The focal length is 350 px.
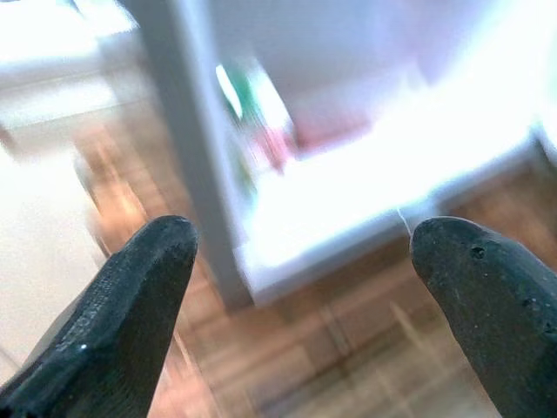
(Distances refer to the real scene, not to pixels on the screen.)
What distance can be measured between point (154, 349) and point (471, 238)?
74 millimetres

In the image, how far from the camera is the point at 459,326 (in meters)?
0.085

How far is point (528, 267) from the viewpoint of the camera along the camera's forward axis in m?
0.067

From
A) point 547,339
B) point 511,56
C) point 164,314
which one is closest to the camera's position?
point 547,339

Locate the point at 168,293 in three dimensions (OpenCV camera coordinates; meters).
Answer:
(-0.026, 0.021, 0.081)

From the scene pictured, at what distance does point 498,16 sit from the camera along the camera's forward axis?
360 mm

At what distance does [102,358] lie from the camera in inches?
2.17

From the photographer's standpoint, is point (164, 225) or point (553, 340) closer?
point (553, 340)

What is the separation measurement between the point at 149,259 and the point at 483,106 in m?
0.435

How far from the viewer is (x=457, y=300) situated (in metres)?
0.084

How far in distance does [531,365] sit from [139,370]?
0.236 feet

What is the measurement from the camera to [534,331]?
6.0 centimetres

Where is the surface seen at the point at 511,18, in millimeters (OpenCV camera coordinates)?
(237, -190, 354)

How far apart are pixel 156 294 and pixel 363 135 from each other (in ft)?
1.110

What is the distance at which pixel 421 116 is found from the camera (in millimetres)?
404

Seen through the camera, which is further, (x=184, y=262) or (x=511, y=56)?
(x=511, y=56)

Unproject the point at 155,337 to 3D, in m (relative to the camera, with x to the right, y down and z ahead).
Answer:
(-0.026, 0.028, 0.074)

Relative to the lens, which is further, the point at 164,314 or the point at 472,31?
the point at 472,31

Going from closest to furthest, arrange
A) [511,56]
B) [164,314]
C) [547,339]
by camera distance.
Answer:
[547,339] < [164,314] < [511,56]

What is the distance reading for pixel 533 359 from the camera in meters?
0.061

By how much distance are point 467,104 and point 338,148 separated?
180 millimetres

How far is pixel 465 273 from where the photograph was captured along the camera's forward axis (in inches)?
3.08
